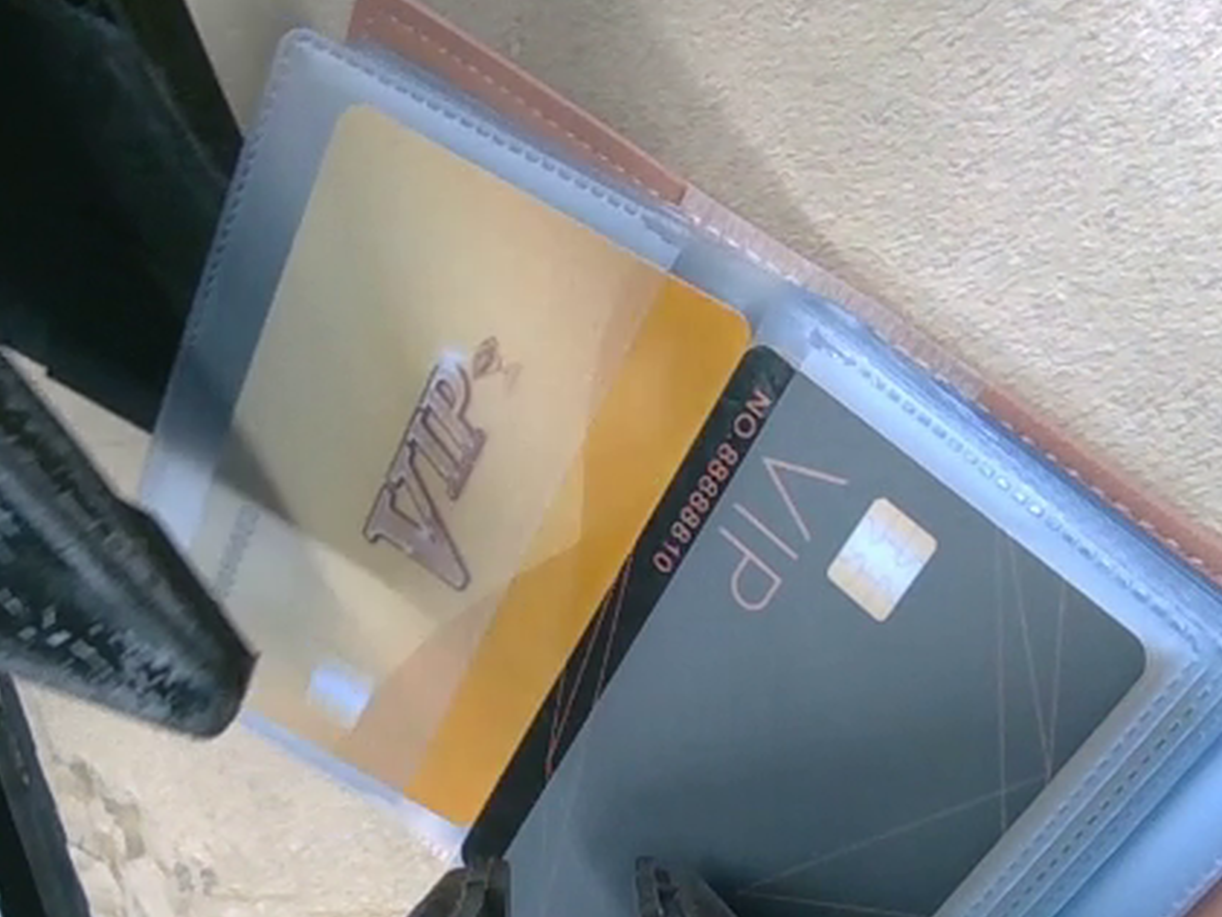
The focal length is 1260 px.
I need the width of the tan-gold credit card seen at 491,367. No need to be exact. Tell me briefly.
I'd estimate 54 millimetres.
the depth at the dark grey card seen at 843,709? No need to be exact. Tell me briefly.
It's roughly 140 millimetres from the lens.
